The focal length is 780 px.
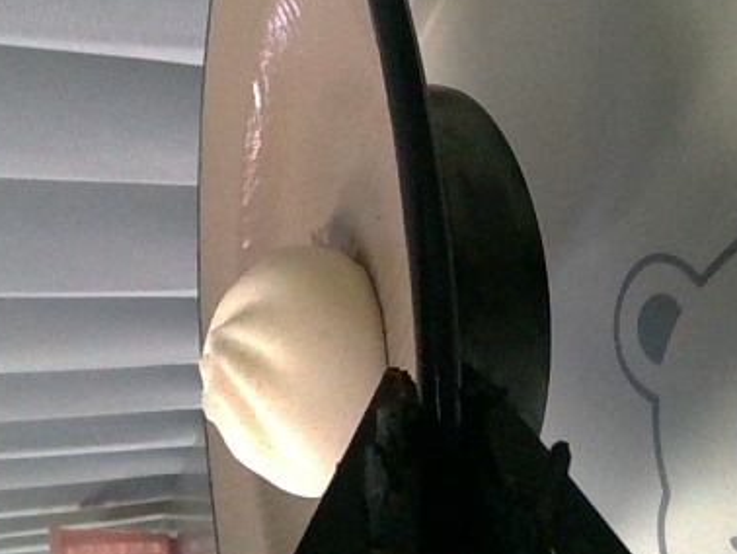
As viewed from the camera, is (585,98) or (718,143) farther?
(585,98)

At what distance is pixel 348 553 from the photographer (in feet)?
0.224

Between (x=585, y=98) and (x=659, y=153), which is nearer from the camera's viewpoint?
(x=659, y=153)

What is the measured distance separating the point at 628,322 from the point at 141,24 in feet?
0.876

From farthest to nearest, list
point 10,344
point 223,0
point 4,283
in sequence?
point 10,344, point 4,283, point 223,0

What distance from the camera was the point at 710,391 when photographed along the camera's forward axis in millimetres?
165

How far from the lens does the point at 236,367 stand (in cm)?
17.2

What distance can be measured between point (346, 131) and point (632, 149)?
71 millimetres

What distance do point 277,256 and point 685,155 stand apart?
0.311ft

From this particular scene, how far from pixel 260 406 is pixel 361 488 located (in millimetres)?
96

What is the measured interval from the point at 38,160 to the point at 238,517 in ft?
0.909

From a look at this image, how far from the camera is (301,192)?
0.233 m

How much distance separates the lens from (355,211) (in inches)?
7.75

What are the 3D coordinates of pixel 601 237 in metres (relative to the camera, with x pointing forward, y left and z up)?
(0.202, -0.060, 0.011)

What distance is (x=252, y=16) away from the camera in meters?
0.220

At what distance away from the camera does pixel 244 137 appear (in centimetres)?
25.2

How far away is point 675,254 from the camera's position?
17.5cm

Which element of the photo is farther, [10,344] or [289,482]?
[10,344]

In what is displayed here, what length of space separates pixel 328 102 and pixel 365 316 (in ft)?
0.215

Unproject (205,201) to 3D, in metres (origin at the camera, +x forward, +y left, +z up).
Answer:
(0.278, 0.059, 0.027)

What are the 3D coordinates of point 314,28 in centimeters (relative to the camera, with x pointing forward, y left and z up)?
(19.4, 1.4, 6.4)

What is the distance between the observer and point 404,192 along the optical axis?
8.6 centimetres

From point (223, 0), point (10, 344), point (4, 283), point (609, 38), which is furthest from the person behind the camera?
point (10, 344)
